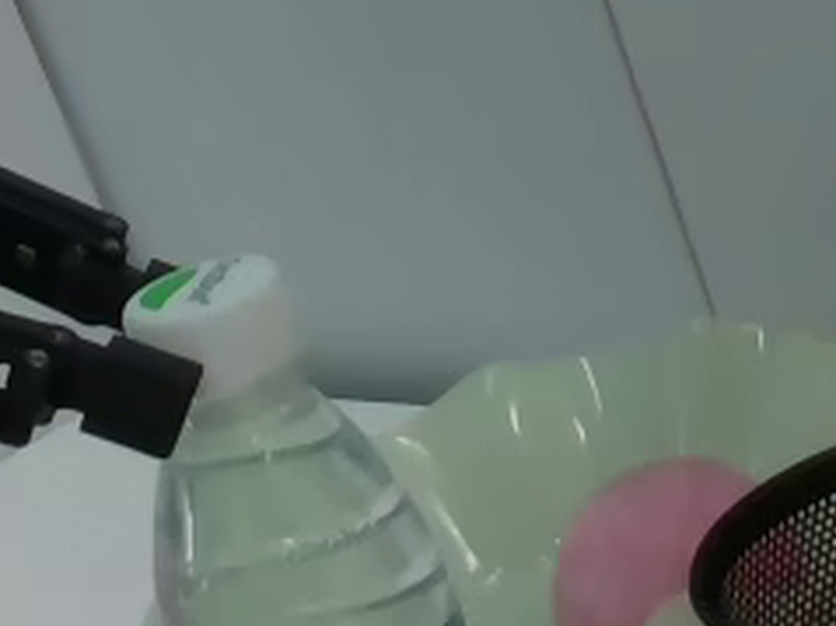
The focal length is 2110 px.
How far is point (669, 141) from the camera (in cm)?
68.4
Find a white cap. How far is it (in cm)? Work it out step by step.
Pixel: (218, 313)
Opposite edges: (159, 348), (289, 305)
Apparent span = √((289 - 159)² + (348 - 305)²) = 137 px
True span ≈ 2.6 cm
Distance from the camera = focal length × true span / apparent span = 2110 × 2.6 / 137 = 40.0 cm
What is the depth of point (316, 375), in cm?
93.5
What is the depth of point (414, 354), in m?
0.865
